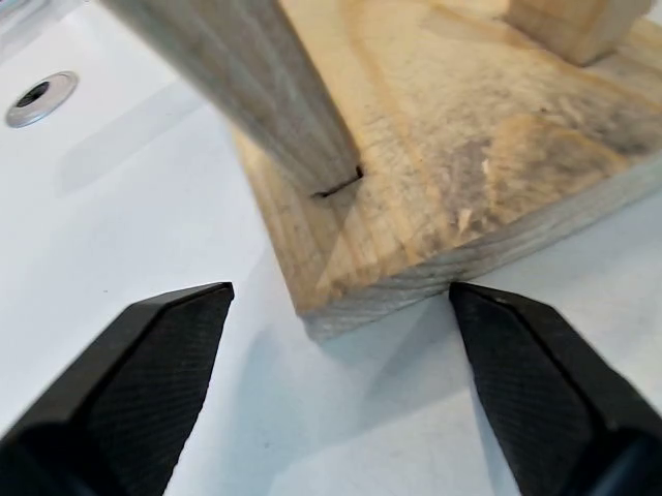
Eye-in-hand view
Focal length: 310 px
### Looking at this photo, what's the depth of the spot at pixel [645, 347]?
Maybe 3.3in.

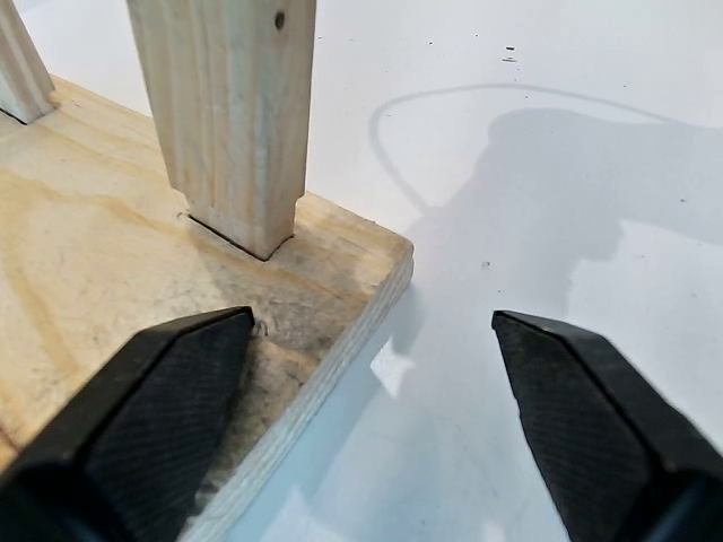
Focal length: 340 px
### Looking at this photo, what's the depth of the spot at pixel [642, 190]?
Maybe 6.7in.

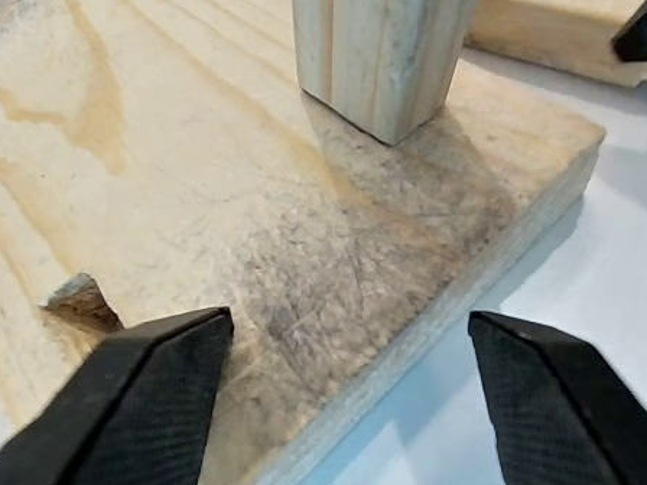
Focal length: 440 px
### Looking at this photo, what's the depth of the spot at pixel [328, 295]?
Maybe 3.8in.

